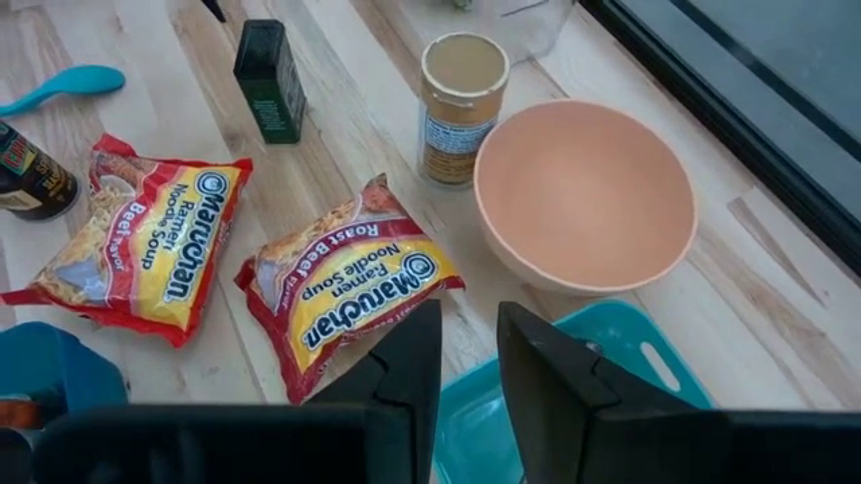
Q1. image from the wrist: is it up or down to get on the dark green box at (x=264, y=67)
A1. Up.

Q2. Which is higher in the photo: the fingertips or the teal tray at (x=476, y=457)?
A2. The fingertips.

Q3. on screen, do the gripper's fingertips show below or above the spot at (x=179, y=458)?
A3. Above.

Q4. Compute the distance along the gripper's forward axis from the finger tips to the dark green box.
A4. Roughly 9.5 inches.

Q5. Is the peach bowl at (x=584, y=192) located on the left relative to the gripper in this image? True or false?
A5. False.

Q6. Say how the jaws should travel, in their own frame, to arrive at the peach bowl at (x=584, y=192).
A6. Right by 4.4 inches, down by 1.2 inches, forward by 9.8 inches.

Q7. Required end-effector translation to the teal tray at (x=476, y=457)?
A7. Right by 0.7 inches, down by 6.6 inches, forward by 4.5 inches.

